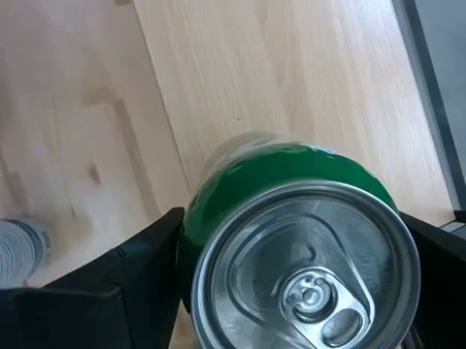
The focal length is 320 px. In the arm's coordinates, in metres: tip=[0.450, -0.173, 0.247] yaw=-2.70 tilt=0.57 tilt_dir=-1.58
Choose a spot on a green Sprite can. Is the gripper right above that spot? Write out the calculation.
Green Sprite can: at (303, 271)
Spot straight below the gripper: (296, 224)
Gap right in the picture ≈ -0.013 m, ignoring height (the point only appears right of the landing spot because of the viewpoint)
Gap up in the picture ≈ -0.009 m
Picture right, in the arm's axes = (cos(yaw), sin(yaw)) = (cos(-2.70), sin(-2.70)) = (-0.904, -0.427)
Picture up, in the arm's axes = (-sin(yaw), cos(yaw)) = (0.427, -0.904)
Move = gap right * picture right + gap up * picture up = -0.013 * (-0.904, -0.427) + (-0.009) * (0.427, -0.904) = (0.008, 0.014) m
Target = tip + move = (0.450, -0.173) + (0.008, 0.014) = (0.458, -0.159) m
Distance to move = sqrt(0.008^2 + 0.014^2) = 0.016 m
Lined up (within 0.02 m)? 0.016 < 0.02, so yes
